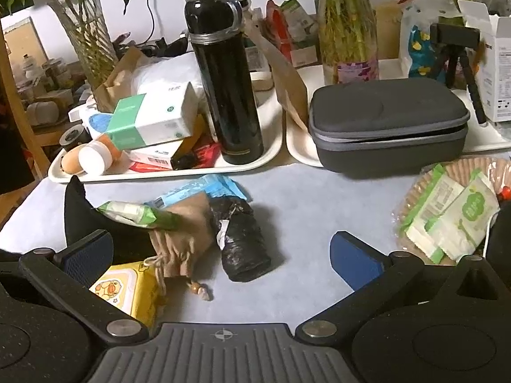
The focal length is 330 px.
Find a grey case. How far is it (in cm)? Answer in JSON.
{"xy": [396, 126], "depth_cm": 34.2}
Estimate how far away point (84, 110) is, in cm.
67.6
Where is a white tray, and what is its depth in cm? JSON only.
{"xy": [485, 138], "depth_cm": 38.0}
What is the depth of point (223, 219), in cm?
35.7
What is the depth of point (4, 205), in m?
0.664
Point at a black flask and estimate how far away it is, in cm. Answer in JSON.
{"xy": [213, 15], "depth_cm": 35.6}
